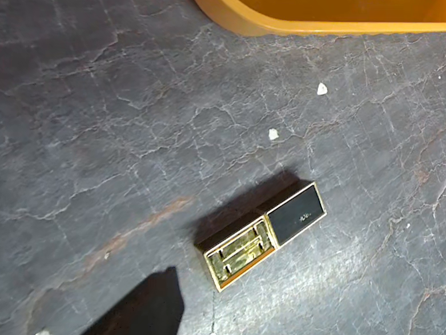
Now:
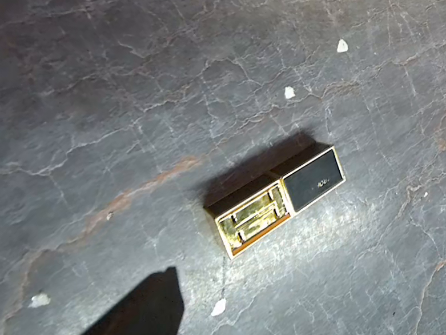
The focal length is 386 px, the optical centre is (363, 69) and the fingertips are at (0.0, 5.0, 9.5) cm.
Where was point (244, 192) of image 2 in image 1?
[232, 228]
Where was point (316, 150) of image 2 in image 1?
[299, 186]
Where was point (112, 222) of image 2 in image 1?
[109, 261]
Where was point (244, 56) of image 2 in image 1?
[230, 103]
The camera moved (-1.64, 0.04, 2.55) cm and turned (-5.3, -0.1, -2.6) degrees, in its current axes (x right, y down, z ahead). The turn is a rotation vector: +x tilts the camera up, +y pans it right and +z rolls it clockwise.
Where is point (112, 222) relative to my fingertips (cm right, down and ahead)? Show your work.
Same point in image 1: (109, 261)
Lens distortion: small, but non-square pixels can throw off triangulation
Estimated depth ≈ 18.4 cm
Right of the camera ≈ -12.0 cm
Down from the camera ≈ 6.8 cm
From the fingertips = (right, down, depth) − fingertips = (-12.0, 6.8, 18.4) − (0.0, 5.0, 9.5) = (-12.0, 1.8, 8.9) cm
Between the fingers? no
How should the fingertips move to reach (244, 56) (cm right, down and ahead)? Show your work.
Same point in image 1: (230, 103)
Lens distortion: small
Corrected for the turn = (230, 103) rotated by (5.3, 0.1, 2.6) degrees = (231, 61)
Parallax in x = 231 − 244 = -13 px
Pixels from centre = 231 − 363 = -132 px
Depth = (focal length × move right − pixels from centre × move ahead) / parallax = (386 × (-1.64) − (-132) × 2.55) / (-13) = (-633.04 − (-336.6)) / (-13) = -296.44 / (-13) = 22.8 cm
Right of the camera = (x − centre x) × depth / focal length = (244 − 363) × 22.8 / 386 = -7.0 cm
Down from the camera = (y − centre y) × depth / focal length = (56 − 69) × 22.8 / 386 = -0.8 cm
From the fingertips = (right, down, depth) − fingertips = (-7.0, -0.8, 22.8) − (0.0, 5.0, 9.5) = (-7.0, -5.8, 13.3) cm
Between the fingers? no
